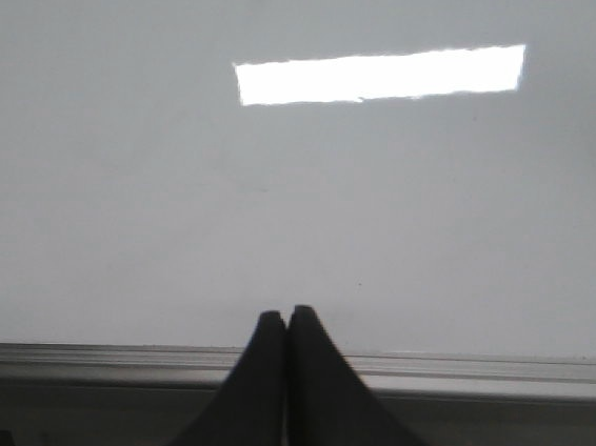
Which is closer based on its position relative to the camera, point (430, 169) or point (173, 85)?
point (430, 169)

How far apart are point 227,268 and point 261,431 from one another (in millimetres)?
214

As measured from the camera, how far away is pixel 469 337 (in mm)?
266

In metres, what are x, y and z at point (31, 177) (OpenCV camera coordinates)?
(-0.156, -0.027, 0.301)

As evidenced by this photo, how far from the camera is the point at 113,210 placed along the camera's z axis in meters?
0.293

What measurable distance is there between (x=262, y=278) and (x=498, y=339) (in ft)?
0.407

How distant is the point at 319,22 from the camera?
0.305 m

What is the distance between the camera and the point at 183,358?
10.73 inches

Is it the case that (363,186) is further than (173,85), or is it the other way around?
(173,85)

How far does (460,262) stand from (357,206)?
6.1 centimetres

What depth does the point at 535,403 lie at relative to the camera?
0.249 meters

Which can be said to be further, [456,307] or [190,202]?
[190,202]

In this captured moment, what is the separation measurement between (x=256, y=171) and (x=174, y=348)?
106mm

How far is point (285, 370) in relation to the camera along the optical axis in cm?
9.0

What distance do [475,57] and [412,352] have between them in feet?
0.550

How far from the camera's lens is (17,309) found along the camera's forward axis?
0.287 meters

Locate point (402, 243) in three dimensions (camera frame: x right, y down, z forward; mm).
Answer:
(56, 11, 277)

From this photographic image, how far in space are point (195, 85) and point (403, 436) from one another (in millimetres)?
269

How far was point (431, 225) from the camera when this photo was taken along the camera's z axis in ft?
0.909

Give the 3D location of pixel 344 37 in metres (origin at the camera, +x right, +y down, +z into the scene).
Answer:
(0.028, -0.110, 0.302)

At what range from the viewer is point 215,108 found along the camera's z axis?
300mm
